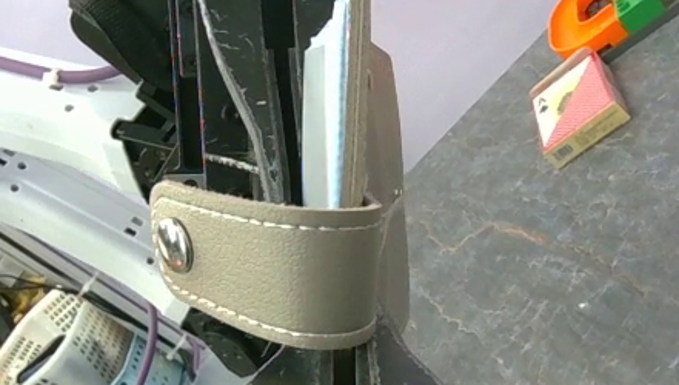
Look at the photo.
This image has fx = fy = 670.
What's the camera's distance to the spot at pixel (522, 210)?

Maybe 51.9 cm.

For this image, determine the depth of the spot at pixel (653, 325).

Depth: 34.6 cm.

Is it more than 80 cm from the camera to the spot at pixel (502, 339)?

No

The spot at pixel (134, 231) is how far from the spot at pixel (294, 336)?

It's about 42.7 cm.

